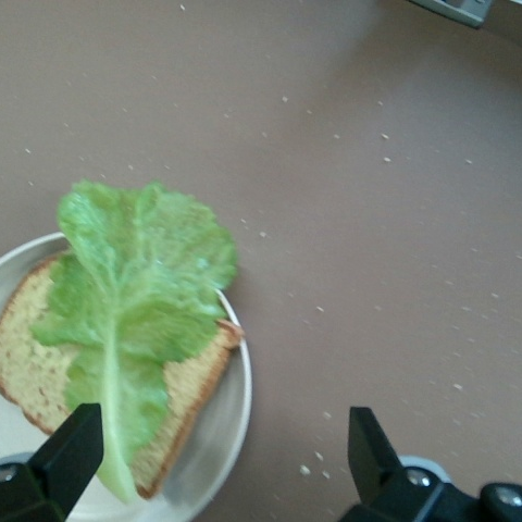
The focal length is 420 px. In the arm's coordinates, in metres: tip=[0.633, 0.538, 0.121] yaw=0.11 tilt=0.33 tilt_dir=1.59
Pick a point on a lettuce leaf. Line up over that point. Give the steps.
Lettuce leaf: at (132, 298)
Where the gripper would land: (234, 391)
Error right in the image ≈ -0.057 m
Error up in the image ≈ 0.056 m
Image right, in the arm's axes = (cos(yaw), sin(yaw)) = (cos(0.11), sin(0.11)) = (0.994, 0.110)
Image up, in the arm's axes = (-sin(yaw), cos(yaw)) = (-0.110, 0.994)
Move = error right * image right + error up * image up = -0.057 * (0.994, 0.110) + 0.056 * (-0.110, 0.994) = (-0.063, 0.049) m
Goal = tip + move = (0.633, 0.538) + (-0.063, 0.049) = (0.570, 0.587) m
Distance to move = sqrt((-0.063)^2 + 0.049^2) = 0.080 m
Already lined up (within 0.02 m)? 0.080 >= 0.02, so no
